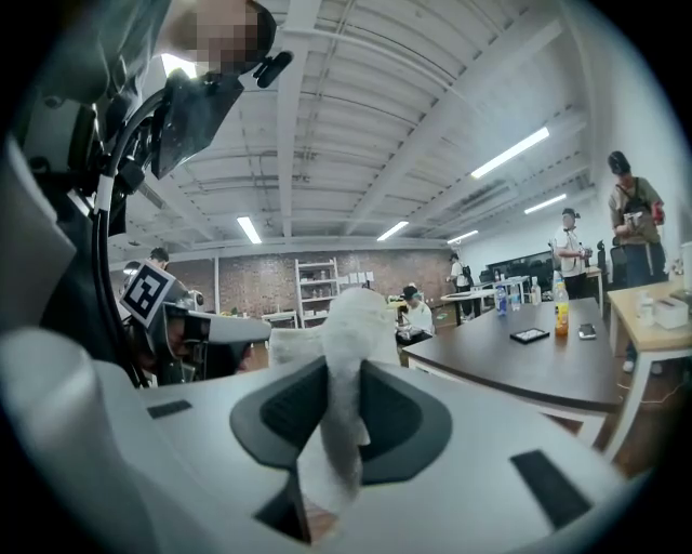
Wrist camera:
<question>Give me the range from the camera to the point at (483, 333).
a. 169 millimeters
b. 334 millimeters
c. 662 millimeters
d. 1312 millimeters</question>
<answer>c</answer>
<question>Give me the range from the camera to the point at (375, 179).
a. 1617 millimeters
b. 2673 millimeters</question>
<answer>b</answer>
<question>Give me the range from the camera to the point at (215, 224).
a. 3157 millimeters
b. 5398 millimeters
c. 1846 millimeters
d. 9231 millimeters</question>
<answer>a</answer>
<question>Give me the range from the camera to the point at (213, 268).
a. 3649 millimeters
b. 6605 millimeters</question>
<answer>a</answer>
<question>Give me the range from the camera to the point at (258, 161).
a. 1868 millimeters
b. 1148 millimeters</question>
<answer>a</answer>
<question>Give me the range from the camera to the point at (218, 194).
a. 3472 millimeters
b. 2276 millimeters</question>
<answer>b</answer>
